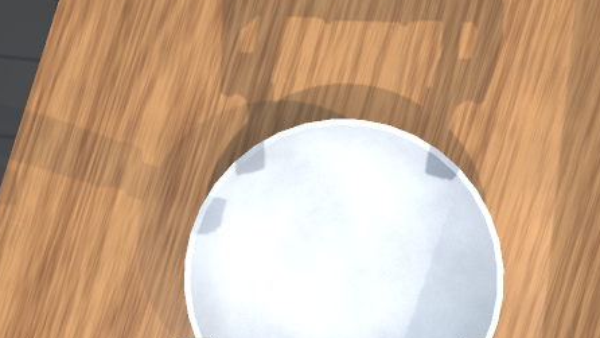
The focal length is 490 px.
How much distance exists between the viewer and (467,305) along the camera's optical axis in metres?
0.247

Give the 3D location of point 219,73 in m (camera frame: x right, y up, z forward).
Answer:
(-0.044, 0.053, 0.272)

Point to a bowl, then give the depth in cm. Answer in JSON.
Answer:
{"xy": [343, 267], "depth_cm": 26.7}

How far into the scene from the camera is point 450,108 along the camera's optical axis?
267mm

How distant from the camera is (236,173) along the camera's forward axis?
0.239m

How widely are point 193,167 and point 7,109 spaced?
4.30 inches

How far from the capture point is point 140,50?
10.75 inches

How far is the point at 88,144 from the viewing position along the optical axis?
0.275 metres

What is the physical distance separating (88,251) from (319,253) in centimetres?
12.8

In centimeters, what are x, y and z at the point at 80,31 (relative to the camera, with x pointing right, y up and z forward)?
(-12.2, 7.6, 27.4)

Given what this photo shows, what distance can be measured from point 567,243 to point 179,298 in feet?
0.710

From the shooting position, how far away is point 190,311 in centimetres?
24.0

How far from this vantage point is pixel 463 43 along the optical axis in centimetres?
26.6

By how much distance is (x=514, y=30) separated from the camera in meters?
0.265
